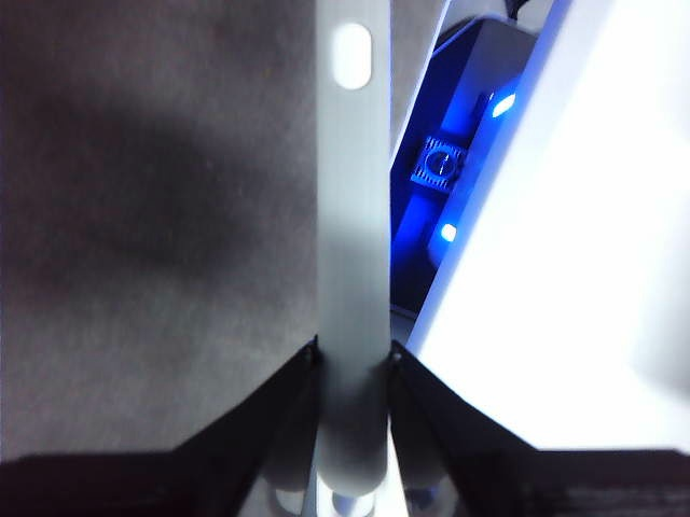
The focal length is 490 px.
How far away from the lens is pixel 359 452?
0.379ft

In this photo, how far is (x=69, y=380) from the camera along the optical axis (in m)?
0.206

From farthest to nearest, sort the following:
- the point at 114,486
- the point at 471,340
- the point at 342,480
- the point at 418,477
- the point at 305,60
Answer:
the point at 471,340, the point at 305,60, the point at 342,480, the point at 418,477, the point at 114,486

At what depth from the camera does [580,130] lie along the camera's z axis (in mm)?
204

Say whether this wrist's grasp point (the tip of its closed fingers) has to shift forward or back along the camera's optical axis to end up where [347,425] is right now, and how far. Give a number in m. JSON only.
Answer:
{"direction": "back", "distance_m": 0.017}

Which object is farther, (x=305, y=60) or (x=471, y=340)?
(x=471, y=340)

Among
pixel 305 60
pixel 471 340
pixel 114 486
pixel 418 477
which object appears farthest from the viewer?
pixel 471 340

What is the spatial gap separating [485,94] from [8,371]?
0.818 meters

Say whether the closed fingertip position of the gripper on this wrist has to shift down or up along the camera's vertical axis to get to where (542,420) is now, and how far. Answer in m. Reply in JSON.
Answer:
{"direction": "down", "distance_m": 0.047}

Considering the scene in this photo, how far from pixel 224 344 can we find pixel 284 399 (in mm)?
119

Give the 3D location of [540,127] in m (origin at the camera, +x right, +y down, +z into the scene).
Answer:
(0.077, -0.054, 0.203)

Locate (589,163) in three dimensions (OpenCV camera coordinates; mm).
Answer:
(99, -40, 207)

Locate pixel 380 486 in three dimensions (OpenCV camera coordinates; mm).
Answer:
(6, 54, 117)

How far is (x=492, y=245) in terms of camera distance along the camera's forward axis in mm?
208

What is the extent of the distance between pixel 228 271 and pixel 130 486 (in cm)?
15.5

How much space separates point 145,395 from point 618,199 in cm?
21.8

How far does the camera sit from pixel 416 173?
860 mm

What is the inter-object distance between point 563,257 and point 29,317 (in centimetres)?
22.4

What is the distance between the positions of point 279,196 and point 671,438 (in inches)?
8.38

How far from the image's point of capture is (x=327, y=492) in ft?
0.389

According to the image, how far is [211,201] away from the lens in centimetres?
19.9

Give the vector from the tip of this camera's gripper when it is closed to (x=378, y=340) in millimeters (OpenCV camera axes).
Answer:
(6, -8, -18)

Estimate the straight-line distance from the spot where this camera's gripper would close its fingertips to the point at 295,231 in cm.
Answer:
8.4

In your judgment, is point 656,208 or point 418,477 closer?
point 418,477

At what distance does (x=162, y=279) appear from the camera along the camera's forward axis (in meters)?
0.202

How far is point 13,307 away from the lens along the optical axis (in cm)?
20.0
